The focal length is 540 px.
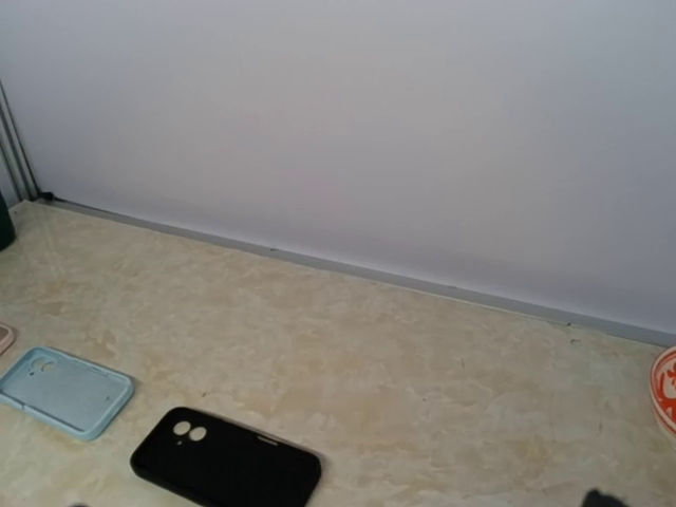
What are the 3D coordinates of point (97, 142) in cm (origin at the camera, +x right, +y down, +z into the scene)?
(-36.0, -17.1, 77.6)

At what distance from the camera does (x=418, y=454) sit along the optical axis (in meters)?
0.420

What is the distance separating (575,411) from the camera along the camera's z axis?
0.439 metres

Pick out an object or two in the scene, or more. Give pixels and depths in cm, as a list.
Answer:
- blue case (64,391): 49.5 cm

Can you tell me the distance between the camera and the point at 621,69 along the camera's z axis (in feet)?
1.379

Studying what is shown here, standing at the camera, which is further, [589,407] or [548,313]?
[548,313]

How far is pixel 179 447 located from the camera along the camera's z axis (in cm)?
43.5

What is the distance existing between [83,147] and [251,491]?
63.2cm

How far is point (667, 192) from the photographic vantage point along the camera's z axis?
45.5 centimetres

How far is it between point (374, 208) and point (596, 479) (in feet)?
1.200

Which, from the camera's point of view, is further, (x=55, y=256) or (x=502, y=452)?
(x=55, y=256)

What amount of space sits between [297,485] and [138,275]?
0.377m

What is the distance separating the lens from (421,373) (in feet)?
1.624

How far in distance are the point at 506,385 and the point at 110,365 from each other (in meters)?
0.394

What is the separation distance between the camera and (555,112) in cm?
46.8

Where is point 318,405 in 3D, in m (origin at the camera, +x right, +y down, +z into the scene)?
(-0.013, 0.135, 0.472)

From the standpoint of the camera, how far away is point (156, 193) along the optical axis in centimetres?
77.5

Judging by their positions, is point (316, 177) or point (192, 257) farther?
point (192, 257)
